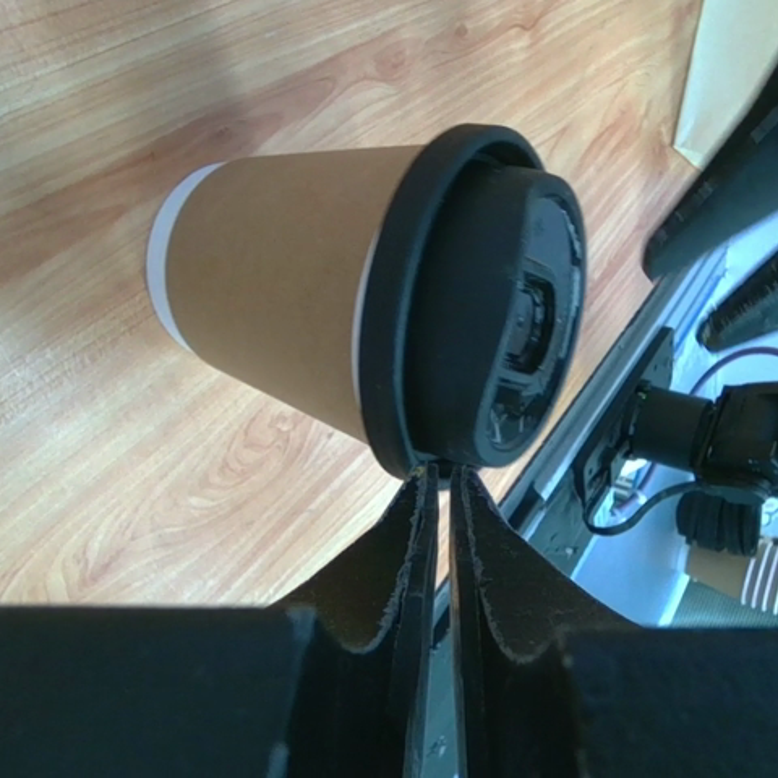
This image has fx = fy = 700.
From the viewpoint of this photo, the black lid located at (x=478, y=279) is 0.141 meters away.
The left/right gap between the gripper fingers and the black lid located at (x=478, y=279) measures 0.007 meters right.
